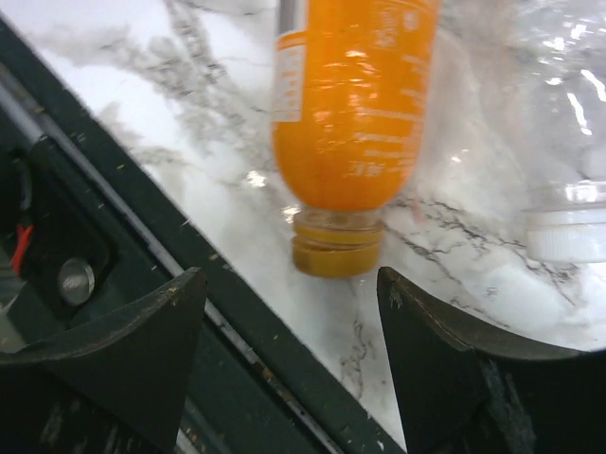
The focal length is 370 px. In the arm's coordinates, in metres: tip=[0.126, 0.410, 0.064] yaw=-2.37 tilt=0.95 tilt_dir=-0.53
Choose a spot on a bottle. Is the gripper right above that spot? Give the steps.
Bottle: at (354, 59)
Where the gripper would land: (299, 275)
Offset right in the picture ≈ 0.032 m
Offset up in the picture ≈ 0.076 m
Picture right, in the arm's axes = (cos(yaw), sin(yaw)) = (cos(-2.37), sin(-2.37)) = (-0.717, -0.697)
Picture up, in the arm's axes = (-sin(yaw), cos(yaw)) = (0.697, -0.717)
Move = offset right * picture right + offset up * picture up = 0.032 * (-0.717, -0.697) + 0.076 * (0.697, -0.717) = (0.030, -0.077) m
Target = tip + move = (0.126, 0.410) + (0.030, -0.077) = (0.156, 0.333) m
Length of the move = sqrt(0.030^2 + (-0.077)^2) = 0.083 m
Lined up (within 0.02 m)? 0.083 >= 0.02, so no
